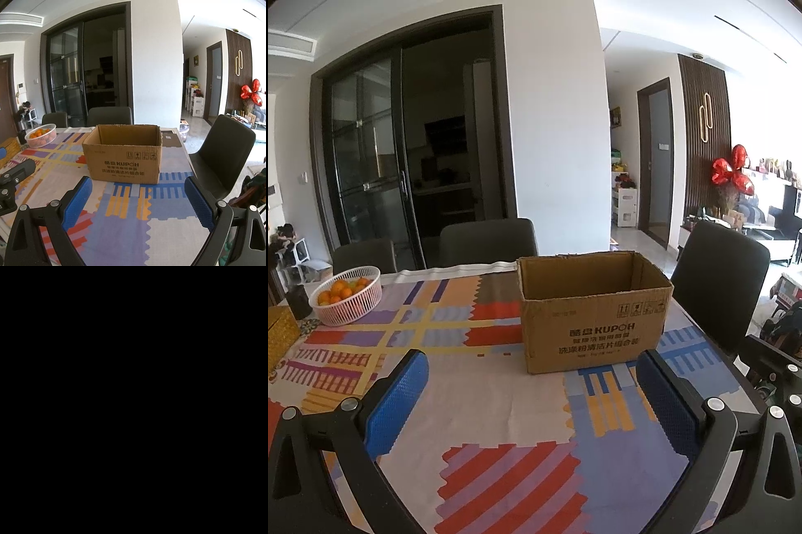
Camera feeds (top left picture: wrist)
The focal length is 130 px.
Measure the straight-line distance from the open-topped brown cardboard box at (124,155) to the colourful patterned cloth at (128,215). I need it in centimeters. Format: JSON
=> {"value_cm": 16.7}
Measure the straight-line distance from the point at (112,126) to the point at (228,74). I need it in centimeters. Format: JSON
=> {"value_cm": 251.4}
Measure the straight-line distance from the point at (183,116) to the point at (214,110). I need it in centimeters. Format: JSON
=> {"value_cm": 98.0}
Measure the straight-line distance from the point at (67,122) to the point at (83,103). I need it in centimeters. Format: JSON
=> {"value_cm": 85.4}
